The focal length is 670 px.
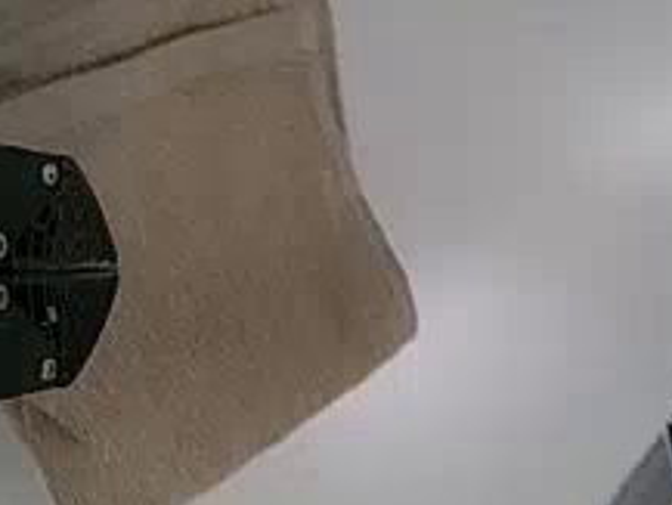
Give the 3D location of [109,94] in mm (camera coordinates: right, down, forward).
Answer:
(-79, -55, 235)

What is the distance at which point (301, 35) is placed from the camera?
0.904 feet

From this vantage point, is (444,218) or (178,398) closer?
(178,398)

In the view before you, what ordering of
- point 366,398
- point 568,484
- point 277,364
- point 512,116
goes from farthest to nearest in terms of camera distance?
point 568,484, point 512,116, point 366,398, point 277,364

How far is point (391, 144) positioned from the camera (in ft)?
1.165

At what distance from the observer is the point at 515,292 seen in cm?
42.8

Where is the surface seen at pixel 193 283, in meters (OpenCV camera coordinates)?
(-0.056, 0.012, 0.263)

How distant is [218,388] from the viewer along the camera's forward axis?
0.266 meters

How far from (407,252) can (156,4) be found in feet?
0.614

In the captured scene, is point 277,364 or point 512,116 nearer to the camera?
point 277,364

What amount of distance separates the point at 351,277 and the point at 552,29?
0.784ft

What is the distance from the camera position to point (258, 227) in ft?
0.903

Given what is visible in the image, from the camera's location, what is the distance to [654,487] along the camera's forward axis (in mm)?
2130

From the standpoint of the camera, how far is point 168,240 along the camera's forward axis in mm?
258

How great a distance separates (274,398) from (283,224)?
0.072 m

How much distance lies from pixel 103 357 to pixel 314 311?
8.7 cm

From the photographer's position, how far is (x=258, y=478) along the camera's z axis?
1.069 ft

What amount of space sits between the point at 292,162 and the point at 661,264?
0.380 m

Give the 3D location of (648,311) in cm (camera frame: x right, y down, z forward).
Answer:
(24.9, 4.7, 53.1)

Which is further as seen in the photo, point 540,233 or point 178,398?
point 540,233

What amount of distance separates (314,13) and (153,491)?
201 mm

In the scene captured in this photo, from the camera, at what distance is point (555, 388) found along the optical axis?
0.465m

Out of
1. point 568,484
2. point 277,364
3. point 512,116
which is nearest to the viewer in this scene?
point 277,364
